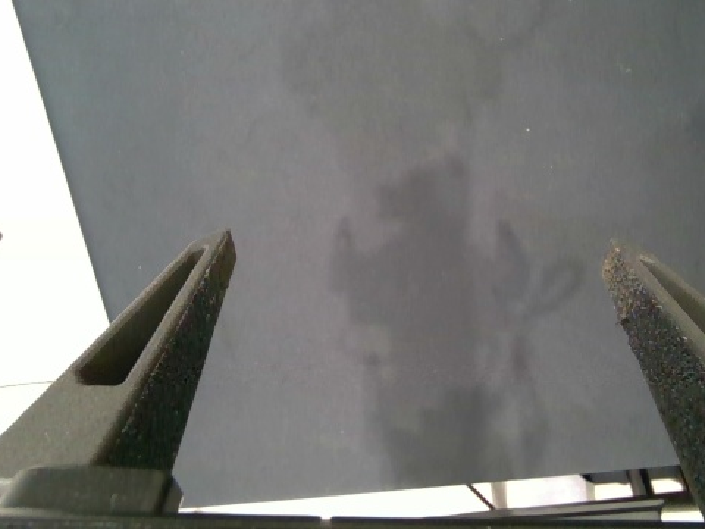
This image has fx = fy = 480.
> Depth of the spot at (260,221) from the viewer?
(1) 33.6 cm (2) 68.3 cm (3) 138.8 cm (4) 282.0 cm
(1)
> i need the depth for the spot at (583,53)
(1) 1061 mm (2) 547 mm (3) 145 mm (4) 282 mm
(4)
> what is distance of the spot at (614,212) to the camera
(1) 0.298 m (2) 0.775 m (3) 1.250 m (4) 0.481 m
(1)
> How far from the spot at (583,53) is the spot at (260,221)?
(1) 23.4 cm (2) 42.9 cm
(1)
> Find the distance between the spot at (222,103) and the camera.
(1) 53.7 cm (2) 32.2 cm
(2)
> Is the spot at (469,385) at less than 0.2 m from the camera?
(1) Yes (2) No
(2)
